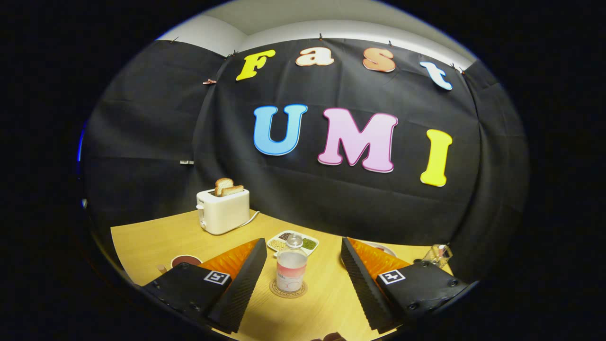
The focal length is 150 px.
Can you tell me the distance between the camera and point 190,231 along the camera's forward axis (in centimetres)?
43.7

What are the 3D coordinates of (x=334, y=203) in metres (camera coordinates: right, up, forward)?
(0.131, -0.140, 0.693)

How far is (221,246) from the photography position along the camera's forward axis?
0.41 m

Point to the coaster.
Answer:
[289,295]

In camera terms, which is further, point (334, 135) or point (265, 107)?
point (265, 107)

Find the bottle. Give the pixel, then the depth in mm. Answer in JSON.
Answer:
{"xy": [291, 265], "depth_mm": 227}

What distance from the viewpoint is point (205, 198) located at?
0.45m

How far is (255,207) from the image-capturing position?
2.743 ft

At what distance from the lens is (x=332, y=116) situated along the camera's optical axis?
0.67 meters

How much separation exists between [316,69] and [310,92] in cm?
19.6

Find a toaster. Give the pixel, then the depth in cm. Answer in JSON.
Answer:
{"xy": [222, 210], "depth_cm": 47.4}

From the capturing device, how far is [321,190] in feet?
2.33

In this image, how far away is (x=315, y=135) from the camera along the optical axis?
0.70 metres

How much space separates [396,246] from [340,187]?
1.286ft

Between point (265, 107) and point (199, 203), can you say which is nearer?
point (199, 203)

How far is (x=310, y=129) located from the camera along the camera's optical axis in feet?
2.31

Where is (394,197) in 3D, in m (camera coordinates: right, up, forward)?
(0.391, -0.104, 0.604)

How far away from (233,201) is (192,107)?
3.330ft

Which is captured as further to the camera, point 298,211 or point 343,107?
point 298,211

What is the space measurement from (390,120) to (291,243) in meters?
0.68
